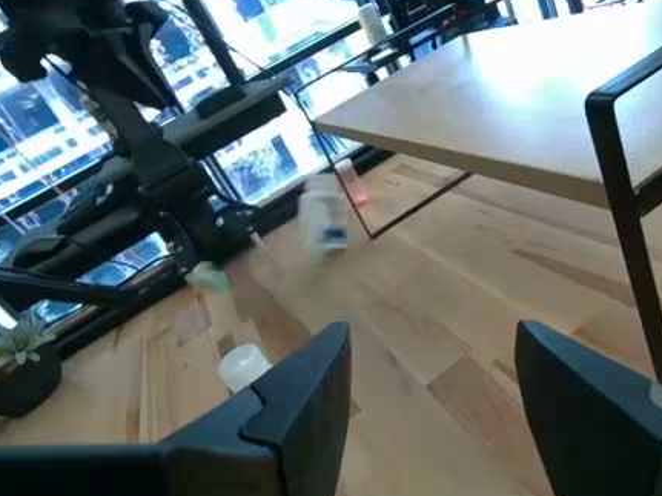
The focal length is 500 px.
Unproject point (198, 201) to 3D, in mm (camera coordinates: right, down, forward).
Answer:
(-183, -65, 734)

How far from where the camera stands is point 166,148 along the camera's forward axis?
0.691 m

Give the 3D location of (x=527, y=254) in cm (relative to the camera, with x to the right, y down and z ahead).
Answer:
(16.9, 0.5, 40.8)

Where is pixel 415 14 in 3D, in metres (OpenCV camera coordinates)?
(0.402, -1.098, 2.319)

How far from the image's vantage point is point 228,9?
3.482m

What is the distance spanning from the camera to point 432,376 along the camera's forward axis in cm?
34.3

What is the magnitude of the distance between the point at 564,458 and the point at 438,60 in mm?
483

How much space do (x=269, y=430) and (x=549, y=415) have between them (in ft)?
0.167

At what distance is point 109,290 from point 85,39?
357 mm

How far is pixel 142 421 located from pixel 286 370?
0.458 metres

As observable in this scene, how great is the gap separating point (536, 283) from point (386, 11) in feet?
8.036

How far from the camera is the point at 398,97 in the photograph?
1.419 feet

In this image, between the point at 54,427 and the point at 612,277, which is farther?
the point at 54,427

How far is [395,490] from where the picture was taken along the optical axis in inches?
11.09

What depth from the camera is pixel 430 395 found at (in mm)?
330

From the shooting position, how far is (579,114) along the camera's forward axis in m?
0.222

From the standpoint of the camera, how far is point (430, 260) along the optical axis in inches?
18.64

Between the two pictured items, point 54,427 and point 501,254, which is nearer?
point 501,254

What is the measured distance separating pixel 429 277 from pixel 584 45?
0.227m

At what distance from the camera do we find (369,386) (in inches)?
14.49

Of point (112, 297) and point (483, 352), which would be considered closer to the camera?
point (483, 352)

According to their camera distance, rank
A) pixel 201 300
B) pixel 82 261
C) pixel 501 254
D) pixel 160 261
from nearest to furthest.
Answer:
pixel 501 254 < pixel 201 300 < pixel 160 261 < pixel 82 261

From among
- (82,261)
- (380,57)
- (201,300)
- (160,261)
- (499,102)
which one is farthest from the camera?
(380,57)
